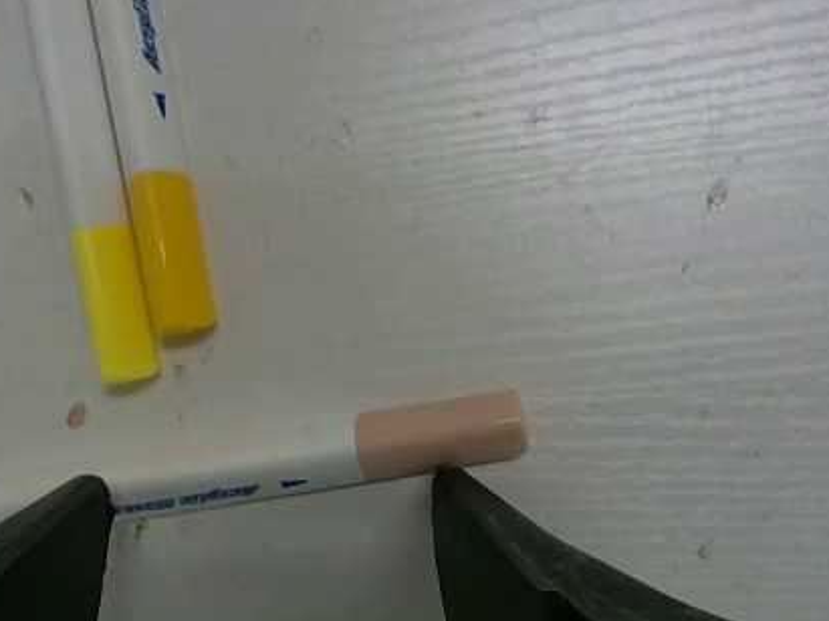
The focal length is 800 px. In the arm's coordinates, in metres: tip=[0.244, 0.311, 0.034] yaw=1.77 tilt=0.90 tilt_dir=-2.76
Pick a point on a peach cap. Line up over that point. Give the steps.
Peach cap: pixel (442, 434)
Spot straight below the gripper: (277, 486)
Offset right in the picture: about 0.032 m
Offset up in the picture: about 0.010 m
Picture right, in the arm's axes = (cos(yaw), sin(yaw)) = (cos(1.77), sin(1.77)) = (-0.198, 0.980)
Picture up, in the arm's axes = (-sin(yaw), cos(yaw)) = (-0.980, -0.198)
Move = offset right * picture right + offset up * picture up = 0.032 * (-0.198, 0.980) + 0.010 * (-0.980, -0.198) = (-0.016, 0.029) m
Target = tip + move = (0.244, 0.311) + (-0.016, 0.029) = (0.228, 0.340) m
Distance to move = sqrt((-0.016)^2 + 0.029^2) = 0.033 m
Lined up to begin with (within 0.02 m)? 0.033 >= 0.02, so no
